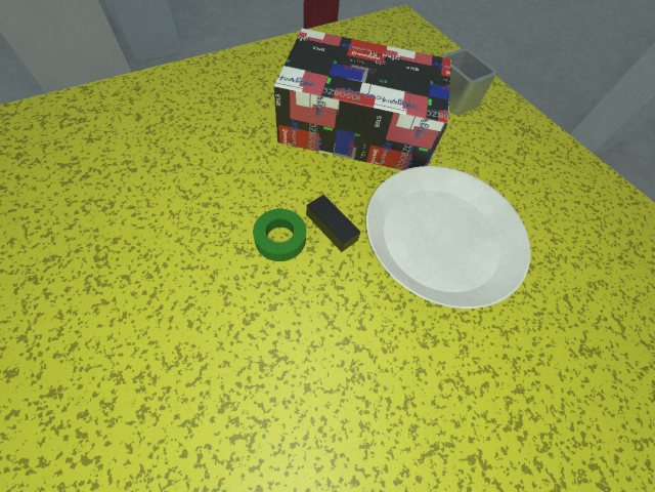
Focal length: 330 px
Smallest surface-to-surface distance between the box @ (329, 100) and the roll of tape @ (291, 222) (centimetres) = 12cm
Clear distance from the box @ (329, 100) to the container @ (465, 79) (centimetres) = 4cm
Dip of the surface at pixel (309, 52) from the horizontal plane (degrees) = 0°
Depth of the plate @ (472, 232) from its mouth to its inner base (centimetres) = 2cm
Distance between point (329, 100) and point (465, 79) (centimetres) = 23cm
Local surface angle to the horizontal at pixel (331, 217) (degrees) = 0°
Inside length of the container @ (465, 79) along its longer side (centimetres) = 6cm
